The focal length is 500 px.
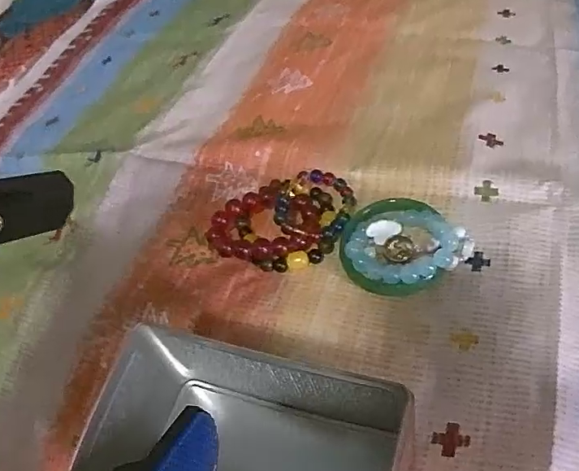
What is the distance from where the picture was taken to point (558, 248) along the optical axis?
0.923 ft

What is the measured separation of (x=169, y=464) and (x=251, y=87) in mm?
410

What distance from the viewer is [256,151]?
39.8 cm

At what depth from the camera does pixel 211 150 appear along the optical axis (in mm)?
409

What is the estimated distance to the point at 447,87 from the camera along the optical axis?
40.7 cm

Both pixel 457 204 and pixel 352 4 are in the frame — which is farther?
pixel 352 4

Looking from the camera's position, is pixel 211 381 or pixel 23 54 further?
pixel 23 54

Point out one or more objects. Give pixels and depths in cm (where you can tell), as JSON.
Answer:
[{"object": "pale blue bead bracelet", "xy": [425, 254]}, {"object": "green bangle", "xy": [363, 271]}, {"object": "mixed-colour bead bracelet", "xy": [319, 189]}, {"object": "open metal tin", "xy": [261, 463], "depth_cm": 24.0}, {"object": "red bead bracelet", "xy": [231, 233]}]

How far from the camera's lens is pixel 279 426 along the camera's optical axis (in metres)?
0.249

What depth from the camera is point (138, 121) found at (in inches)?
18.19

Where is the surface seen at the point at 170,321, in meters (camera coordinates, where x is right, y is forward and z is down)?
(-0.078, 0.310, 0.052)

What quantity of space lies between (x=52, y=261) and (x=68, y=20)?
0.536 metres

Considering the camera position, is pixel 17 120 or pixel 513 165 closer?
pixel 513 165

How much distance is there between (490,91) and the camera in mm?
393

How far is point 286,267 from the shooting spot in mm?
324

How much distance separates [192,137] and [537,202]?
0.284 m

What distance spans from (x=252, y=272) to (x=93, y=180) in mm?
189

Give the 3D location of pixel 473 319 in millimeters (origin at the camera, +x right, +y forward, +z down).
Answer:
(104, 268, 48)
